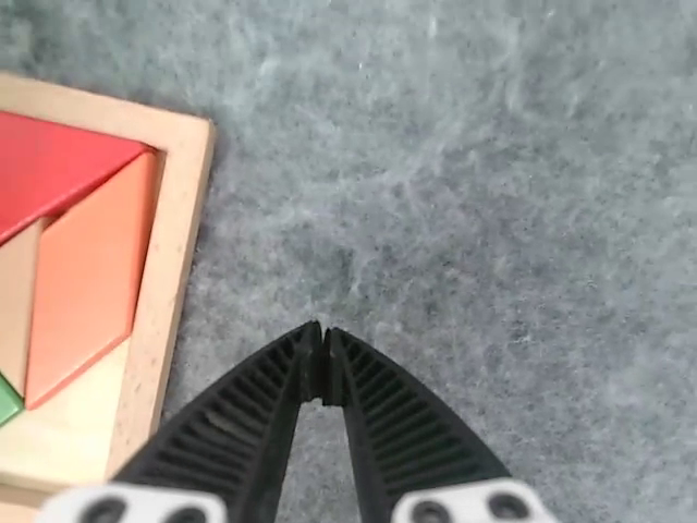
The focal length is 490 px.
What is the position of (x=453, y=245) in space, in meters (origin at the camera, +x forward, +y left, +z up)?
(0.145, -0.032, 0.003)

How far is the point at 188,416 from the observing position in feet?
0.302

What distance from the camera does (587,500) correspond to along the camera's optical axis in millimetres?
150

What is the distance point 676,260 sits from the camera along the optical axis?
0.487 feet

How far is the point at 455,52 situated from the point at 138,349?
0.396 ft

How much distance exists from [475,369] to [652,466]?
0.207 ft

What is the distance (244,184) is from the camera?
0.466ft

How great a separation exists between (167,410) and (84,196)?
0.211 feet

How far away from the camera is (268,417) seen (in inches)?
3.72

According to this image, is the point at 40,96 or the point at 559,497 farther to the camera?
the point at 559,497

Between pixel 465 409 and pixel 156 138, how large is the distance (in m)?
0.116

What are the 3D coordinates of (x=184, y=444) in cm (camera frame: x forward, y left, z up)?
(8.7, 2.8, -3.3)

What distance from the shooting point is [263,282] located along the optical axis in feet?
0.469

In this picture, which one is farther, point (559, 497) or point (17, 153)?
point (559, 497)

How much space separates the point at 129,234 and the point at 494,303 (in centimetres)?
10.4

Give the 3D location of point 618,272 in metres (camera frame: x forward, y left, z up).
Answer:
(0.148, -0.082, -0.005)

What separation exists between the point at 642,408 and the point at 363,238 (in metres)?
0.099

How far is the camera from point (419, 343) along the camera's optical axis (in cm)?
14.6

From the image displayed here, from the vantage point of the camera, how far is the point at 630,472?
0.150 m

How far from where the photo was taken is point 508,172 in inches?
5.71
